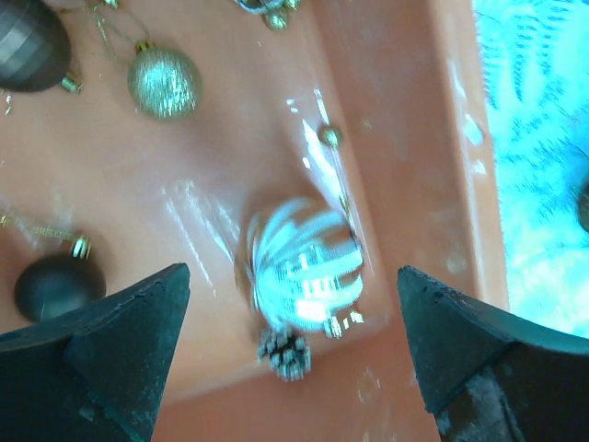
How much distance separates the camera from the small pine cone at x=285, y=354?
Roughly 245mm.
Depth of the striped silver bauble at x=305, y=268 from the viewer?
Depth: 174mm.
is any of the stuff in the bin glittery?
Yes, a green bauble is.
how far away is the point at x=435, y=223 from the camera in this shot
I'd estimate 171mm.
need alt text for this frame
Gripper above a tan bin of Christmas ornaments.
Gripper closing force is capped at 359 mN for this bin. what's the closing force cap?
359 mN
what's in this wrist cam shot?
Two dark gripper fingers reach into an orange-brown bin holding assorted Christmas baubles and a small pine cone, with a bright blue patterned surface off to the right.
